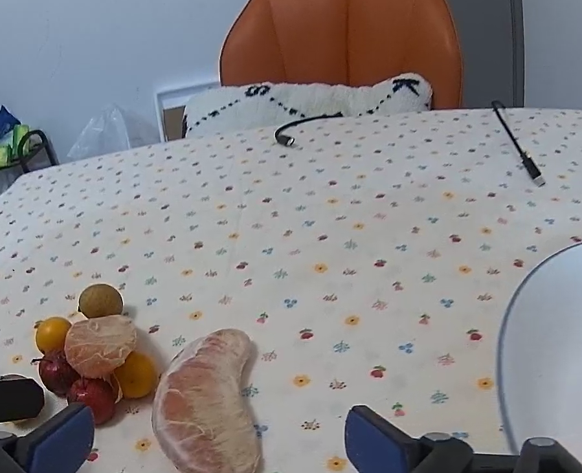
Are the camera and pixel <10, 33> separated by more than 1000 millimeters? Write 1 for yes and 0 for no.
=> 1
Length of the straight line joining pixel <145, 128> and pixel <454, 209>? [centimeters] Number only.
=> 154.7
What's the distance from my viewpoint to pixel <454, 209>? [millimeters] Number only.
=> 340
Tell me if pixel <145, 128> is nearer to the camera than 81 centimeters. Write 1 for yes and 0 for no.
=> 0
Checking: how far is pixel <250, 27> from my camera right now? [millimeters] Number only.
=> 906
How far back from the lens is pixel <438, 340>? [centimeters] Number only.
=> 23.6
